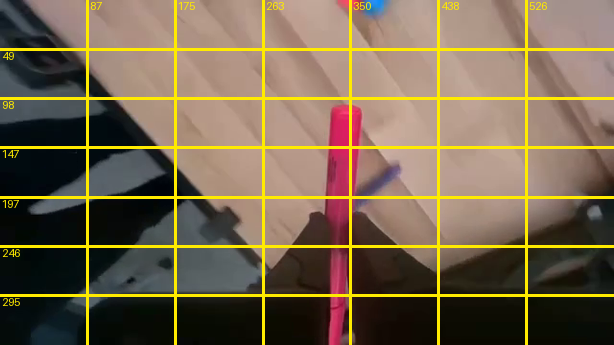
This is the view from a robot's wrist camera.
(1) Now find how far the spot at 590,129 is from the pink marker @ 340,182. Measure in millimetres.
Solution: 265
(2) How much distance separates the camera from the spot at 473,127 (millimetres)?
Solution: 265
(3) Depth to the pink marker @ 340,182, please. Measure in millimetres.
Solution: 96
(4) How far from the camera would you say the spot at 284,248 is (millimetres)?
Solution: 373
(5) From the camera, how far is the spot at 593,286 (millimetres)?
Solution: 268
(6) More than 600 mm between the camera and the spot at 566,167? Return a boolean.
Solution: False
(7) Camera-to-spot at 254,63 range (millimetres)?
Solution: 288
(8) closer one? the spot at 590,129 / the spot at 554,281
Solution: spot at 590,129
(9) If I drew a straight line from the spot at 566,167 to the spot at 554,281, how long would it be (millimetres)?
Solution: 107
